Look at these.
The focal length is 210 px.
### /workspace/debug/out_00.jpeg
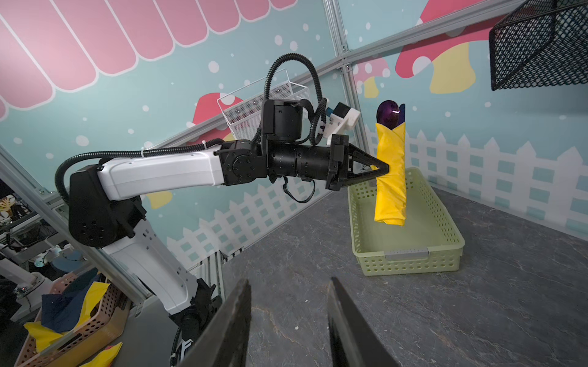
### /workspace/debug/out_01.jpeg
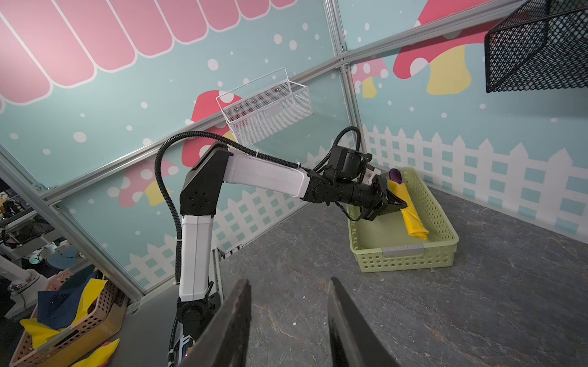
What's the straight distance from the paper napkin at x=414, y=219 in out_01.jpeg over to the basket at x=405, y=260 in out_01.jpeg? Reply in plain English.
roughly 103 millimeters
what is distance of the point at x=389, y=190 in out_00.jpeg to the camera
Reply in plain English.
Roughly 336 millimeters from the viewpoint.
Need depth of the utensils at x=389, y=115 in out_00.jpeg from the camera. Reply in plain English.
Depth: 370 millimeters.
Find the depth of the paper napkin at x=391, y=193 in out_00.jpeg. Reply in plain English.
About 334 millimeters.
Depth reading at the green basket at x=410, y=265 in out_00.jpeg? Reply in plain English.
It's about 442 millimeters away.
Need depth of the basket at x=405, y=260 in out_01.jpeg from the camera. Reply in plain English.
It's about 446 millimeters away.
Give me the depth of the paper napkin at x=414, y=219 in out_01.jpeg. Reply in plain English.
496 millimeters from the camera.
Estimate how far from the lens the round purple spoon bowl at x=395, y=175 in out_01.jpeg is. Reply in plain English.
It's about 607 millimeters away.
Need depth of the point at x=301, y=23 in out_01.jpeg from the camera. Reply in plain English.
Looks like 709 millimeters.
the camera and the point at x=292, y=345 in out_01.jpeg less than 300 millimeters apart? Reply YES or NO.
NO
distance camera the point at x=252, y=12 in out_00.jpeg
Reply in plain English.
643 millimeters from the camera.
